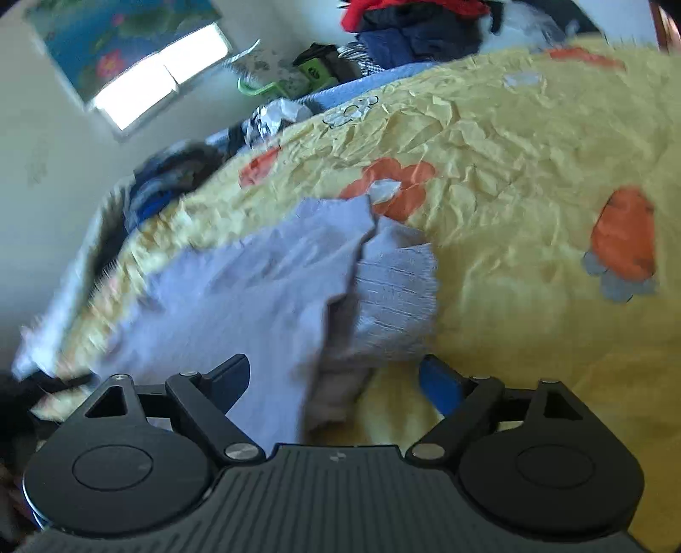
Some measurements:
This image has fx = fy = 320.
Prompt: Say the depth of pixel (275,371). Give it in mm.
Response: 184

Prompt: Give me the depth of pixel (368,86). Give it in mm.
Response: 565

Prompt: nearer the camera? pixel (382,214) or pixel (275,83)
Response: pixel (382,214)

Prompt: For this image, determine the depth of pixel (230,488). Give it in mm.
Response: 44

Prompt: What's the depth to pixel (376,226)? Give it in mm.
Response: 225

Prompt: From where this photo was taken, how far away is pixel (281,50)? Give it in mm.
Response: 2043

